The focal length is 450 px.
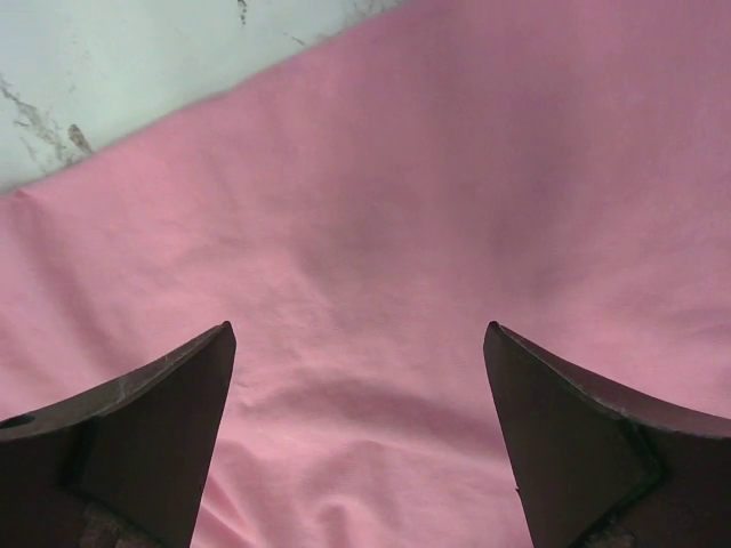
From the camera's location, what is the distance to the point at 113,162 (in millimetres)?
192

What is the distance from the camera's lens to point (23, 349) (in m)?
0.239

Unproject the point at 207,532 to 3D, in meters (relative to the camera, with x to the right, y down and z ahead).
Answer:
(-0.088, 0.145, 0.249)

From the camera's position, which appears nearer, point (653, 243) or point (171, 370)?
point (171, 370)

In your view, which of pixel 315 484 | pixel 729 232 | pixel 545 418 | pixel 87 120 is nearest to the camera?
pixel 545 418

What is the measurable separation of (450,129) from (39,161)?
0.601 ft

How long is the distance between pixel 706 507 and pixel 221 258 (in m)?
0.177

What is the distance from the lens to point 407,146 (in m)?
0.162

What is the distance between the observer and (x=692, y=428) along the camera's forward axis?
0.215 ft

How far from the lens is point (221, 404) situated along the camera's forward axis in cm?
13.8

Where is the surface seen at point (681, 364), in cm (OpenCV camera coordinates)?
(11.7, 3.3, 16.3)

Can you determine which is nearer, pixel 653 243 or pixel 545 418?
pixel 545 418

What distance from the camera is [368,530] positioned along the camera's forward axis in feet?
0.726

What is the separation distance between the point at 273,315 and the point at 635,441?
0.152 m

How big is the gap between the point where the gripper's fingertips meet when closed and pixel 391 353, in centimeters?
4.4

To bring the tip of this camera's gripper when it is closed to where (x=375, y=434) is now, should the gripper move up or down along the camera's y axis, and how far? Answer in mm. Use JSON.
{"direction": "down", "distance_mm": 52}

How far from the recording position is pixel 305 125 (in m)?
0.168

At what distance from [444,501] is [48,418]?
17.7cm

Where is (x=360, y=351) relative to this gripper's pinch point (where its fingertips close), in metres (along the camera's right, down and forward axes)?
(0.001, 0.012, 0.043)

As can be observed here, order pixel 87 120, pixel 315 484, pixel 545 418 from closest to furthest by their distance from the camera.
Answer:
pixel 545 418 < pixel 87 120 < pixel 315 484

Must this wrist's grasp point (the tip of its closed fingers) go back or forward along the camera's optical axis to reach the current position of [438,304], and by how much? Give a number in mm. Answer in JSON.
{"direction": "forward", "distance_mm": 28}

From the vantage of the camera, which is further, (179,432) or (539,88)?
(539,88)

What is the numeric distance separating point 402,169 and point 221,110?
0.247 ft

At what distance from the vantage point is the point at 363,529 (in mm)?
222

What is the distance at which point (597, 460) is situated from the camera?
0.079m

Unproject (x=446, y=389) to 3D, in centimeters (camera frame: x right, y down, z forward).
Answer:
(3.5, 4.8, 18.8)

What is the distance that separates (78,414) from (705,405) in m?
0.200
